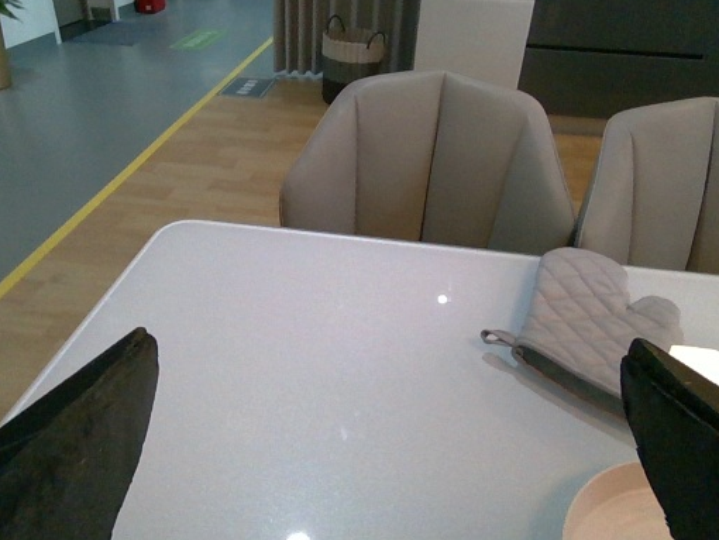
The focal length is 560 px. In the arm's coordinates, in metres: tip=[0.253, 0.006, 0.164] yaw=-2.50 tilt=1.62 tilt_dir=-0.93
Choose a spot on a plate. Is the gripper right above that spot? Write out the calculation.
Plate: at (612, 539)
Where the gripper would land: below the picture
Offset right in the picture ≈ 0.209 m
Offset up in the picture ≈ 0.183 m
Picture right, in the arm's axes = (cos(yaw), sin(yaw)) = (cos(-2.50), sin(-2.50)) = (-0.801, -0.598)
Picture up, in the arm's axes = (-sin(yaw), cos(yaw)) = (0.598, -0.801)
Move = offset right × picture right + offset up × picture up = 0.209 × (-0.801, -0.598) + 0.183 × (0.598, -0.801) = (-0.058, -0.272) m
Goal = tip + move = (0.253, 0.006) + (-0.058, -0.272) = (0.195, -0.266) m
Length of the move = √((-0.058)² + (-0.272)²) = 0.278 m
Lined up (within 0.02 m)? 0.278 ≥ 0.02, so no
